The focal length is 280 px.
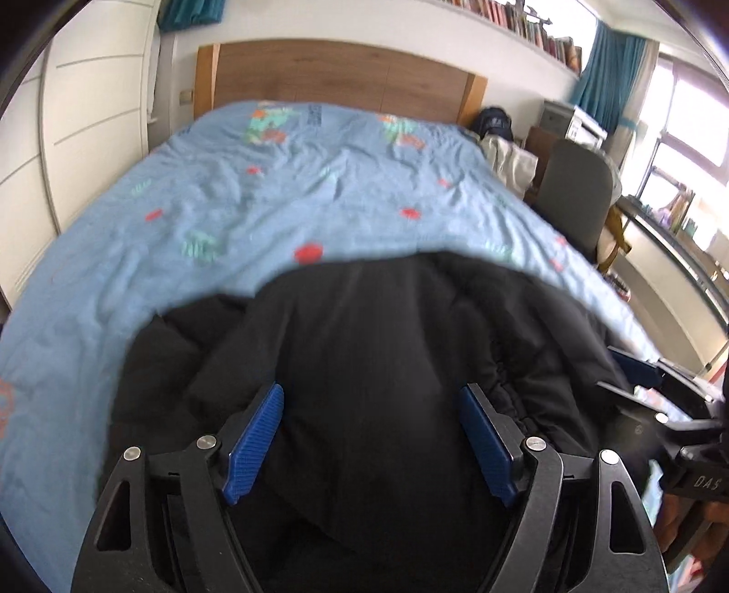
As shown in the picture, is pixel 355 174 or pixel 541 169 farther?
pixel 541 169

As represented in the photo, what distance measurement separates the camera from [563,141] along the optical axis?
85.4 centimetres

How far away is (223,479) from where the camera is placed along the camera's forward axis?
5.8cm

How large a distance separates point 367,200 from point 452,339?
46.6cm

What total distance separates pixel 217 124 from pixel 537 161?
151.0 centimetres

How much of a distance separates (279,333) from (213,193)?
0.501m

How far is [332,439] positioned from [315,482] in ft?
0.068

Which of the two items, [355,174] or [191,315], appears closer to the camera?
[191,315]

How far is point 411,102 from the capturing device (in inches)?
44.47

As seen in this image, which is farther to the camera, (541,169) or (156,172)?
(541,169)

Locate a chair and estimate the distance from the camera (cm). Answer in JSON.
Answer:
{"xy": [579, 192], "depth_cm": 89.4}

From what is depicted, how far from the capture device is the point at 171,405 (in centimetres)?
12.9

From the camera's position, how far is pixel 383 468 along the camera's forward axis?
9.9 cm

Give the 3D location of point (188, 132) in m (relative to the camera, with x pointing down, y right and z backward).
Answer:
(-0.705, -0.712, -0.765)

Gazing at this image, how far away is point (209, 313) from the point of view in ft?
0.655

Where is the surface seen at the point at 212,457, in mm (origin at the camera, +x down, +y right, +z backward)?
(42, -45, -63)

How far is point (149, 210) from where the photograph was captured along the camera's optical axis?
415 mm

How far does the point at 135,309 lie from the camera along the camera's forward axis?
24.8 cm
